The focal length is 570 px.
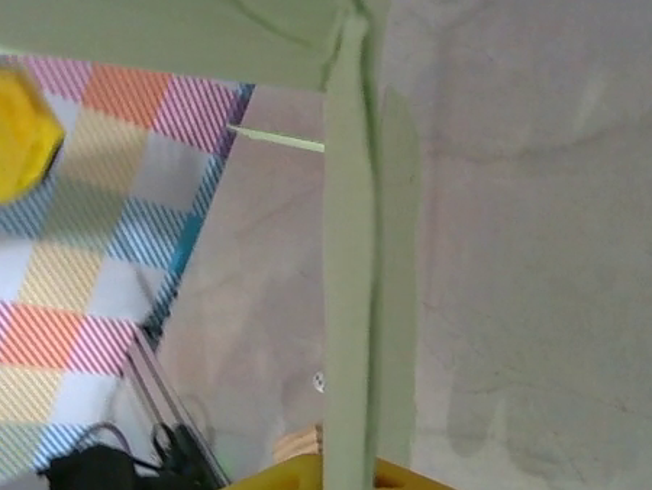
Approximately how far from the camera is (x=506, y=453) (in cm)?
32.2

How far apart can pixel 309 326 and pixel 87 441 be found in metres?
0.52

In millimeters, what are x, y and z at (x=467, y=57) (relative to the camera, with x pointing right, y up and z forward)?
(105, 139, 429)

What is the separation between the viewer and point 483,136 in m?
0.40

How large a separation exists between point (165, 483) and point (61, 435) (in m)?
0.37

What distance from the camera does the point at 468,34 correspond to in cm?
43.3

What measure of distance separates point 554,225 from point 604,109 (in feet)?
0.23

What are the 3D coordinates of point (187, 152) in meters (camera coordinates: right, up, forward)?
(-0.184, 0.122, 0.760)

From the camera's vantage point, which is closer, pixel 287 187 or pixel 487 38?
pixel 487 38

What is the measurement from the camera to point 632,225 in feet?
0.99

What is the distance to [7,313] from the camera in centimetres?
70.6

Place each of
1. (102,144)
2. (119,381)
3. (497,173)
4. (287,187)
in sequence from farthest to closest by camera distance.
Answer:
(119,381) → (102,144) → (287,187) → (497,173)

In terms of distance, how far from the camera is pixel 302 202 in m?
0.55

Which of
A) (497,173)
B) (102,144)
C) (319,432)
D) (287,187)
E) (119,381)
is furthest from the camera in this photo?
(119,381)

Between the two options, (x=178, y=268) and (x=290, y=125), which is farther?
(x=178, y=268)

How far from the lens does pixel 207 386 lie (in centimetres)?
60.5

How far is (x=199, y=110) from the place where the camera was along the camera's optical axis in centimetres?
75.0

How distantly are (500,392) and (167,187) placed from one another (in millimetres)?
555

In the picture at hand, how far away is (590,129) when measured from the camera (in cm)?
33.5

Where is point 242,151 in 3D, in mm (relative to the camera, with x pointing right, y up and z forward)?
(-98, 109, 673)

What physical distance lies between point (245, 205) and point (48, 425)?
448 mm

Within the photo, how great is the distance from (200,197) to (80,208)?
0.517ft
